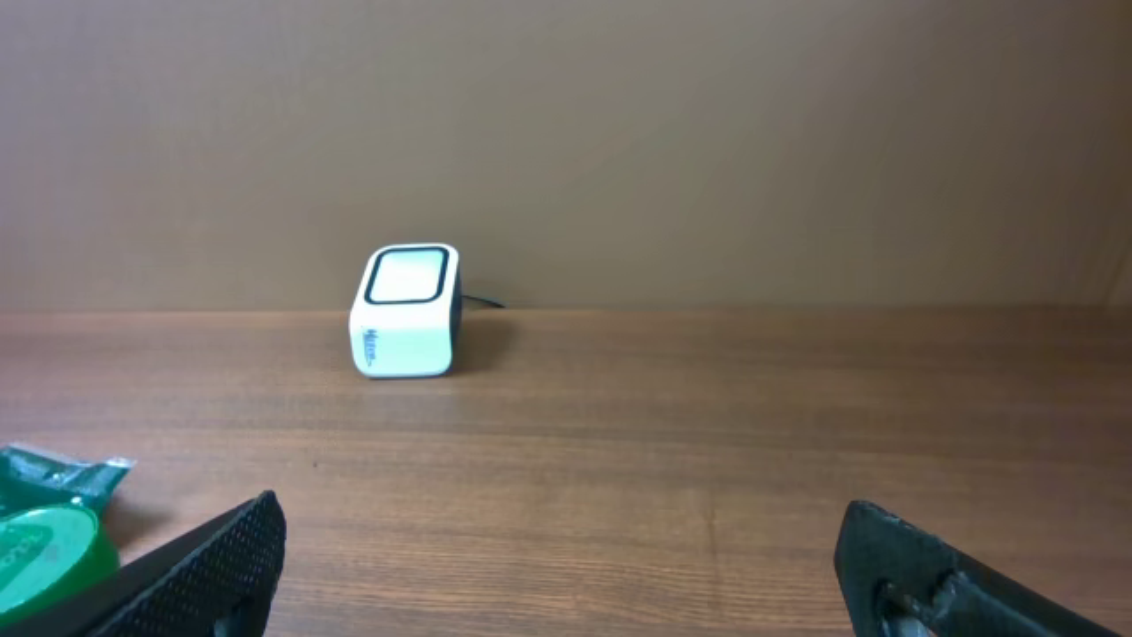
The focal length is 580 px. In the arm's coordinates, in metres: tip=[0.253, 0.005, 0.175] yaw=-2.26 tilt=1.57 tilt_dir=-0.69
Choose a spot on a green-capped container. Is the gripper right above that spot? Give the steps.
Green-capped container: at (57, 549)
Where the gripper would land: below the image
Gap right in the image ≈ -0.215 m
Gap up in the image ≈ 0.102 m
Image right, in the arm's axes = (cos(yaw), sin(yaw)) = (cos(-2.26), sin(-2.26)) = (-0.636, -0.772)
Image up, in the arm's axes = (-sin(yaw), cos(yaw)) = (0.772, -0.636)
Move = gap right · image right + gap up · image up = -0.215 · (-0.636, -0.772) + 0.102 · (0.772, -0.636) = (0.215, 0.101) m
Target = tip + move = (0.253, 0.005) + (0.215, 0.101) = (0.468, 0.106) m
Length of the move = √(0.215² + 0.101²) = 0.238 m
Lined up (within 0.02 m)? 0.238 ≥ 0.02, so no
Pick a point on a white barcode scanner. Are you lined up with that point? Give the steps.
White barcode scanner: at (407, 301)
Where the gripper would land: below the image
Gap right in the image ≈ -0.145 m
Gap up in the image ≈ 0.400 m
Image right, in the arm's axes = (cos(yaw), sin(yaw)) = (cos(-2.26), sin(-2.26)) = (-0.636, -0.772)
Image up, in the arm's axes = (-sin(yaw), cos(yaw)) = (0.772, -0.636)
Move = gap right · image right + gap up · image up = -0.145 · (-0.636, -0.772) + 0.400 · (0.772, -0.636) = (0.401, -0.142) m
Target = tip + move = (0.253, 0.005) + (0.401, -0.142) = (0.654, -0.137) m
Length of the move = √(0.401² + (-0.142)²) = 0.425 m
Lined up (within 0.02 m)? 0.425 ≥ 0.02, so no
